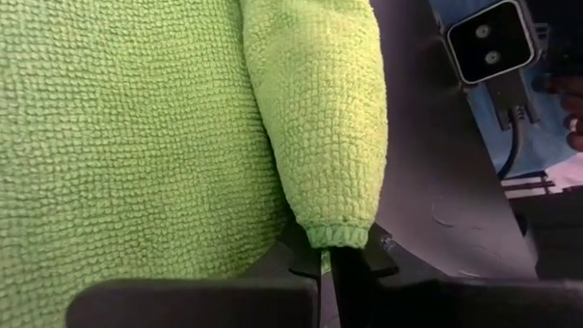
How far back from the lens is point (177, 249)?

94mm

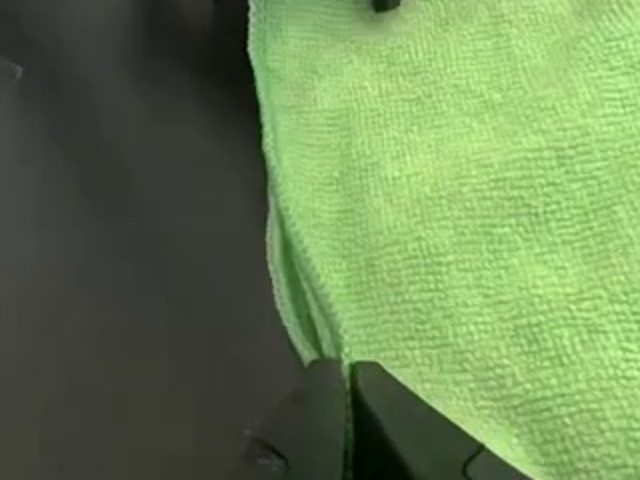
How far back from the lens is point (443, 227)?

136mm

